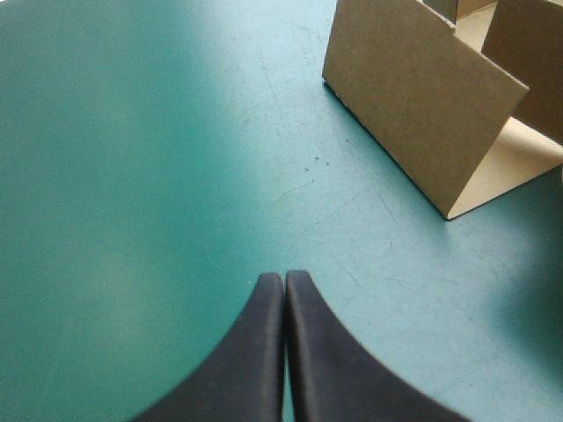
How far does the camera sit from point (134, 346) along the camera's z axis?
26.5 centimetres

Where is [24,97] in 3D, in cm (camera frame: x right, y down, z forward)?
(-25.9, -9.5, 44.9)

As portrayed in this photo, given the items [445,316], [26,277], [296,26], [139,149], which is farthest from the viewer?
[296,26]

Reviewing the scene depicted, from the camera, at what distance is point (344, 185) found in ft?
1.04

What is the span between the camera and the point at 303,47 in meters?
0.43

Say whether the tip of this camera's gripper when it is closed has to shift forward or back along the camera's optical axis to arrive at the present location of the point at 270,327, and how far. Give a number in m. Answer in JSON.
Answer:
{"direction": "back", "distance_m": 0.033}

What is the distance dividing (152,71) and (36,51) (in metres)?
0.16

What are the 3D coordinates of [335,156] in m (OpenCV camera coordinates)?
(0.045, -0.026, 0.338)

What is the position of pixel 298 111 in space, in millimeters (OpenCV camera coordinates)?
(18, -68, 377)

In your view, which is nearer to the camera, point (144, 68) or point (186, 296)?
point (186, 296)

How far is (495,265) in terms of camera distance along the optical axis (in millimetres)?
264

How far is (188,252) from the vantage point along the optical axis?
0.988 feet

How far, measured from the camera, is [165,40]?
0.48m

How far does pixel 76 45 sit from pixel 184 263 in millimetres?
338

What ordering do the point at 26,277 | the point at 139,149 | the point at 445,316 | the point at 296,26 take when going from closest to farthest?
the point at 445,316 < the point at 26,277 < the point at 139,149 < the point at 296,26

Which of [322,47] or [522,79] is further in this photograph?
[322,47]

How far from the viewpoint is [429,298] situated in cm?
25.7

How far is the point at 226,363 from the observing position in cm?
7.5

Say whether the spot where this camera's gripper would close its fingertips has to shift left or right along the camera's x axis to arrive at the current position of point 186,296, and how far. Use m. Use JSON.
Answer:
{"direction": "left", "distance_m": 0.061}

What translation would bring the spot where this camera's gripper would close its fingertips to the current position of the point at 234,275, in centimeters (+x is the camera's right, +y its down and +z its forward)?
(-3.0, 2.5, 16.5)

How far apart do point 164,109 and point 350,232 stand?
0.22 meters

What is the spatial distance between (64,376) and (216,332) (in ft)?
0.30

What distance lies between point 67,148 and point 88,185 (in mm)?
57

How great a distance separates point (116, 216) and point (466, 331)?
25.0 cm

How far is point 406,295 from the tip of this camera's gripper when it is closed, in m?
0.16

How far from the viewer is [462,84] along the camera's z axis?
243mm

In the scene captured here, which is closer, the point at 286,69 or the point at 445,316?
the point at 445,316
